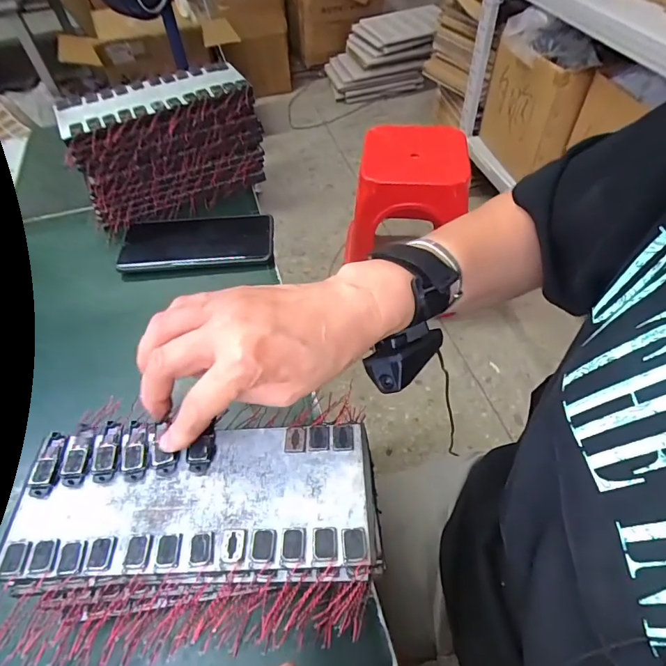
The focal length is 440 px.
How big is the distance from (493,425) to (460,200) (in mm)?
565

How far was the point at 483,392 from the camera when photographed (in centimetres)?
115.2

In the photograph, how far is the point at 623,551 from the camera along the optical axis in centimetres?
19.2

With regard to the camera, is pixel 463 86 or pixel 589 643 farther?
pixel 463 86

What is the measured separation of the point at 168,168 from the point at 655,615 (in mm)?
540

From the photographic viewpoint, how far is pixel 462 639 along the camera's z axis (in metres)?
0.327

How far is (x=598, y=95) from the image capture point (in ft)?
3.473

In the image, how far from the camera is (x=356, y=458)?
264 mm

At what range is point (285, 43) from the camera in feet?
6.196

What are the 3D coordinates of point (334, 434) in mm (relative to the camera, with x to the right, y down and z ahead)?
(1, 63, 273)

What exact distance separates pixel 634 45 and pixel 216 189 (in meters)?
0.970

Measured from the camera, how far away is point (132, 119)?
443mm

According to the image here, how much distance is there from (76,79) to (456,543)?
2537 mm

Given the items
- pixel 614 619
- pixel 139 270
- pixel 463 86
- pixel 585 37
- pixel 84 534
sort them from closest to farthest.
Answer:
pixel 614 619 < pixel 84 534 < pixel 139 270 < pixel 585 37 < pixel 463 86

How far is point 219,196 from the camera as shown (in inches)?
20.24

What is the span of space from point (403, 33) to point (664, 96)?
1.236 m

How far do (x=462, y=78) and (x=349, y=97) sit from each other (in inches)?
27.80

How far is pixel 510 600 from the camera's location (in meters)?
0.290

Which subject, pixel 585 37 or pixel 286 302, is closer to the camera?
pixel 286 302

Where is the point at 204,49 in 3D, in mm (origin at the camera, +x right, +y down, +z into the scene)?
(-466, -1030, 1585)

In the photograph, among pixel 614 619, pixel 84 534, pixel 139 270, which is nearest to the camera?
pixel 614 619

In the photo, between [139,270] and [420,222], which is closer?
[139,270]

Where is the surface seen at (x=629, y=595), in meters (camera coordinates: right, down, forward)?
(0.126, 0.112, 0.186)
